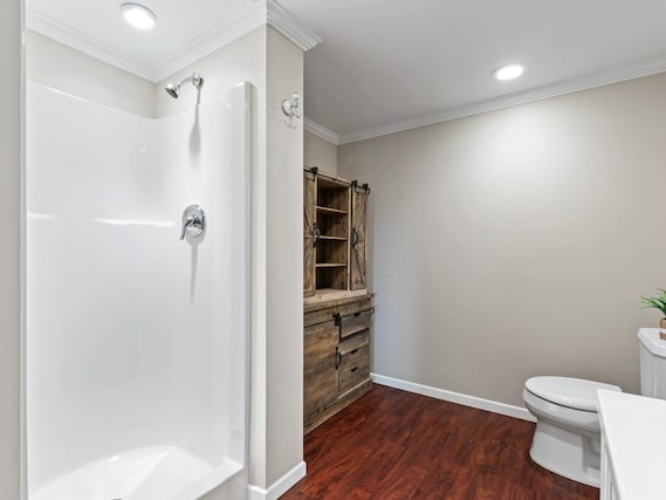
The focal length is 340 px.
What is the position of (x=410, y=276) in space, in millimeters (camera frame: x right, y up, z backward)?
(654, -228, -2854)

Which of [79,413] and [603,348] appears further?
[603,348]

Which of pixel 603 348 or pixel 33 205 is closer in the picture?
pixel 33 205

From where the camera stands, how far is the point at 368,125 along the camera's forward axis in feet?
9.80

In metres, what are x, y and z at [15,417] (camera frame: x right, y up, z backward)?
(-0.52, -0.27, -0.54)

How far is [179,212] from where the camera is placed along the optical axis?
5.93ft

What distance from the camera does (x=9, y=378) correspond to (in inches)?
20.9

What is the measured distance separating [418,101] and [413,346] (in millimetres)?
1926

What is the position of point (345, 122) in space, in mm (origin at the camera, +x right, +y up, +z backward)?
(112, 1104, -2910)

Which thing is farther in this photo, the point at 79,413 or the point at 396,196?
the point at 396,196

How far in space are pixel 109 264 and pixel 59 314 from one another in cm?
32

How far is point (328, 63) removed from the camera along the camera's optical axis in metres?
2.03

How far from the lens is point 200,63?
1.83m

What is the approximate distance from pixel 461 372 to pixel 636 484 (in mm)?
2108

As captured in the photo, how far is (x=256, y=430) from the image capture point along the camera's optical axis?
5.10 feet

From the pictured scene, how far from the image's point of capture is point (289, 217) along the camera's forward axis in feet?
5.57

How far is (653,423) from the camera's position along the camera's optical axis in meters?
0.82

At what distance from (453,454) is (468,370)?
75cm

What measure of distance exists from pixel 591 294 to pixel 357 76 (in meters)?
2.03

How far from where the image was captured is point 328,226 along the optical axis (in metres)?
2.90

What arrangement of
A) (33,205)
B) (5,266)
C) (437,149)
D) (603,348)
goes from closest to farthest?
(5,266) < (33,205) < (603,348) < (437,149)

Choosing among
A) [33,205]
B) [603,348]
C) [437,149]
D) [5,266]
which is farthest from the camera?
[437,149]

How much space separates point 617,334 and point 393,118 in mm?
2152
